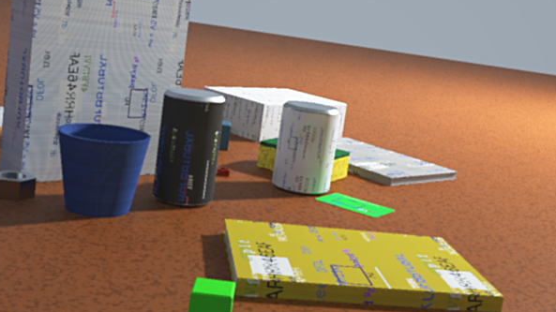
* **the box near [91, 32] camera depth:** 33 inches
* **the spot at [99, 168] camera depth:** 29 inches
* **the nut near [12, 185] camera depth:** 30 inches
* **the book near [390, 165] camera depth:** 45 inches
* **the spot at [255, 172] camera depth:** 40 inches
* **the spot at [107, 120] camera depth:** 35 inches
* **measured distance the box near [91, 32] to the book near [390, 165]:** 20 inches
